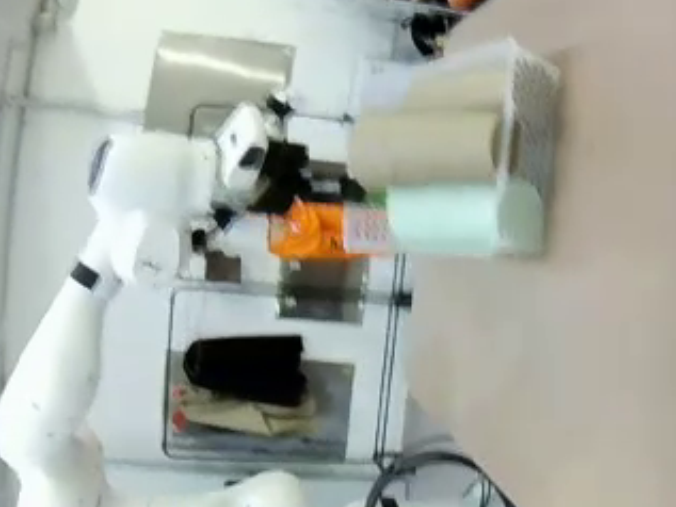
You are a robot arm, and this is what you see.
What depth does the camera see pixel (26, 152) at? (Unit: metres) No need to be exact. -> 4.18m
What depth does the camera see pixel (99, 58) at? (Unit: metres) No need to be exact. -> 4.21m
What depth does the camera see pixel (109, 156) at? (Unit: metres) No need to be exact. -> 0.78m
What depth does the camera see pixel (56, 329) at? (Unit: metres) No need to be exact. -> 0.87m
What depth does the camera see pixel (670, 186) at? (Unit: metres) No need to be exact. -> 0.52m
